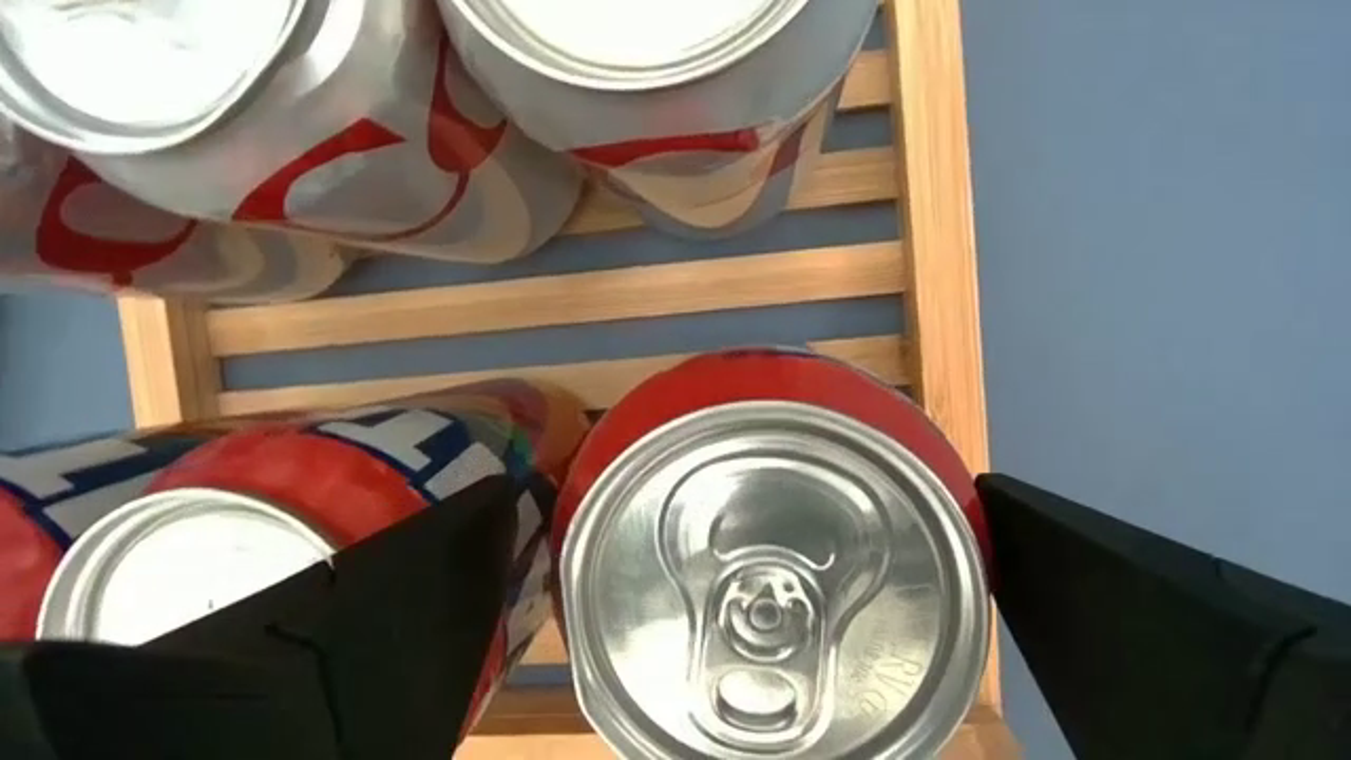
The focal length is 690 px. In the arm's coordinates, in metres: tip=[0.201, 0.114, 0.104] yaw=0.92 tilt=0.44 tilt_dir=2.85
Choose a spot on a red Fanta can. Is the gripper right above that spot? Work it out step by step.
Red Fanta can: pixel (771, 592)
Going straight down, the gripper lands at: (744, 504)
Error right in the image ≈ 0.005 m
Error up in the image ≈ -0.010 m
Image right, in the arm's axes = (cos(yaw), sin(yaw)) = (cos(0.92), sin(0.92)) = (0.606, 0.796)
Image up, in the arm's axes = (-sin(yaw), cos(yaw)) = (-0.796, 0.606)
Move = error right × image right + error up × image up = 0.005 × (0.606, 0.796) + (-0.010) × (-0.796, 0.606) = (0.011, -0.002) m
Target = tip + move = (0.201, 0.114) + (0.011, -0.002) = (0.212, 0.112) m
Distance to move = √(0.011² + (-0.002)²) = 0.011 m
Lined up (within 0.02 m)? 0.011 < 0.02, so yes
